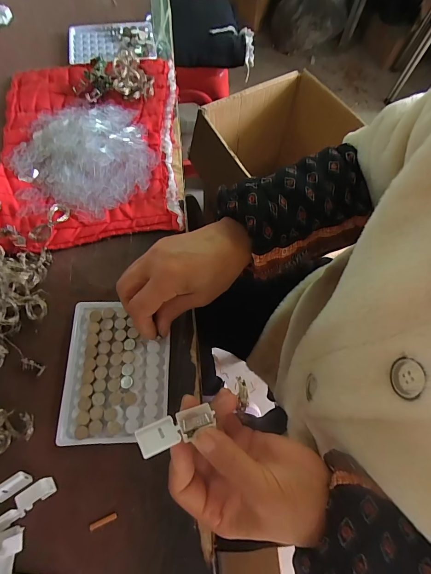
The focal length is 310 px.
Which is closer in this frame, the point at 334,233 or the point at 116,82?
the point at 334,233

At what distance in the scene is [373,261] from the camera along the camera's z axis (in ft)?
0.718

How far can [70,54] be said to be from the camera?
0.477m

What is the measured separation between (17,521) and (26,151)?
392 mm

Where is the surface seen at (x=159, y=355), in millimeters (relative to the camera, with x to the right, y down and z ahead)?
(-54, 66, 300)

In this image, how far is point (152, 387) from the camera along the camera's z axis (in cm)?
28.9

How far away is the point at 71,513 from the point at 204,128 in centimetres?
76.1

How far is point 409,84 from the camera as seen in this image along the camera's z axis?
1.461m

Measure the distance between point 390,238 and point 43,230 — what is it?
0.341m

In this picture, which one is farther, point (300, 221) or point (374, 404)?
point (300, 221)

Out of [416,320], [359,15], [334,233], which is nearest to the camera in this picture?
[416,320]

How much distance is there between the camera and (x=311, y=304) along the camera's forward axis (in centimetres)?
38.2

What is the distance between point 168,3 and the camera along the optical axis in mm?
539

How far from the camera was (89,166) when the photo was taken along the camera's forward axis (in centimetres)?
38.1

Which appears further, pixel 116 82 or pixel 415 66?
pixel 415 66

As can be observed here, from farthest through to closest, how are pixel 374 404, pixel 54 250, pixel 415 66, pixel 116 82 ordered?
1. pixel 415 66
2. pixel 116 82
3. pixel 54 250
4. pixel 374 404

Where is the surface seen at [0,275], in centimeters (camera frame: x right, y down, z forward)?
(-19.2, -1.0, 27.9)

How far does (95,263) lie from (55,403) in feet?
0.484

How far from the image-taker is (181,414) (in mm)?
227

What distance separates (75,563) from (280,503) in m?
0.177

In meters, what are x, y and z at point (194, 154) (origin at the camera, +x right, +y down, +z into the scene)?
(-0.055, -0.349, 0.821)

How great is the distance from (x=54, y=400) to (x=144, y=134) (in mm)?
337

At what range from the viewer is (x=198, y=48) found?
840mm
